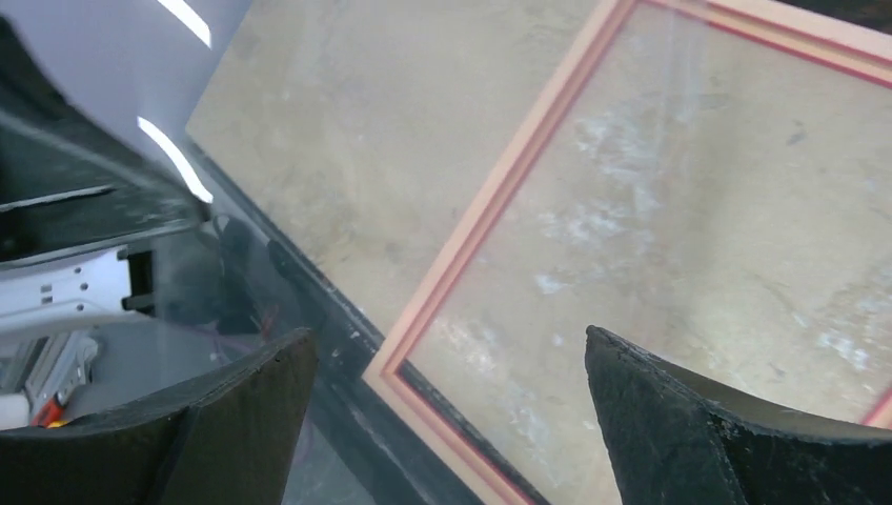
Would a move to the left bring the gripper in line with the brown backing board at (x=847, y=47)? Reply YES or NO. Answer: NO
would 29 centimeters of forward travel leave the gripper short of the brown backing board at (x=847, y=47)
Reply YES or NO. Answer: NO
